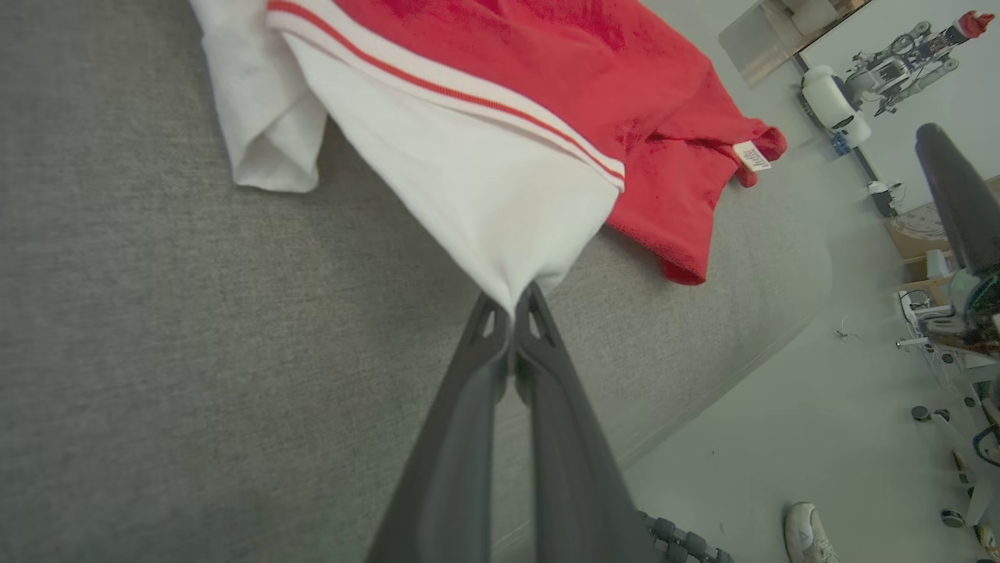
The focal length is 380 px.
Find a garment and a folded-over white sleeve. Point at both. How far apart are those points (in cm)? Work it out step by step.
Garment: pixel (578, 69), depth ≈ 20.6 cm
Folded-over white sleeve: pixel (272, 114), depth ≈ 10.3 cm
Gap across the image ≈ 12.5 cm
Depth gap = 20.6 - 10.3 = 10.3 cm
Total distance = √(gap across the image² + depth gap²) = √(12.5² + 10.3²) = 16.2 cm
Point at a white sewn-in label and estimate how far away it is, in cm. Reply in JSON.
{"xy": [748, 153], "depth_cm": 31.8}
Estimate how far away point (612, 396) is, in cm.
19.2
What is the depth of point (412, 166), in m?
0.120
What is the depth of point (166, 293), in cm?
9.9
